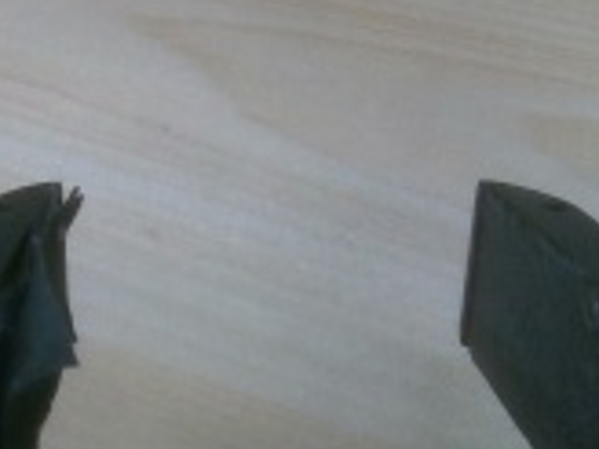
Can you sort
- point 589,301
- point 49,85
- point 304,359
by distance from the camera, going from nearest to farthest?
point 589,301
point 304,359
point 49,85

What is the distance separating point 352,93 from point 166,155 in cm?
4.0

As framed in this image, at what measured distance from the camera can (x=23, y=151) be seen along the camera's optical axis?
6.43 inches

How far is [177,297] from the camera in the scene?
0.498 feet

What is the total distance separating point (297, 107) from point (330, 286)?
0.038 metres

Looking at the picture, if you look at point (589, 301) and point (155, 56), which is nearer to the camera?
point (589, 301)

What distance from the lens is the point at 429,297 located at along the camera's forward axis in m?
0.149

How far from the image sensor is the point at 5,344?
73 mm

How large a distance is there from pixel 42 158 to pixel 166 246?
0.034 metres

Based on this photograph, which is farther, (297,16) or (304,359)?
(297,16)

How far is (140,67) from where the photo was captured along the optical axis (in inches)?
6.61

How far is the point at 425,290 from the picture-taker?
150 millimetres

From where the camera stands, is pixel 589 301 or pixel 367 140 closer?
pixel 589 301

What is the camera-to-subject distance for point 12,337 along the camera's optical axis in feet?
0.249

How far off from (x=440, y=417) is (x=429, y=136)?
0.053 meters

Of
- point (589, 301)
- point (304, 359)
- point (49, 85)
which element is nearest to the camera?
point (589, 301)

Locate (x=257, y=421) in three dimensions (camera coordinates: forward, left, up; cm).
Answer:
(14.4, 0.8, -3.5)

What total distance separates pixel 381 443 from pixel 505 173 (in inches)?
2.18

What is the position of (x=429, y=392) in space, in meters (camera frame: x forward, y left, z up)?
(0.144, -0.022, -0.029)

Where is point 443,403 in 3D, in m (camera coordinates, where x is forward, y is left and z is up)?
(0.143, -0.024, -0.031)

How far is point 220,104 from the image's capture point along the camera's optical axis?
0.539 ft

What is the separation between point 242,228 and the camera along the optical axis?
0.155m

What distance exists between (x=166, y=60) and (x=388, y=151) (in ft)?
0.169
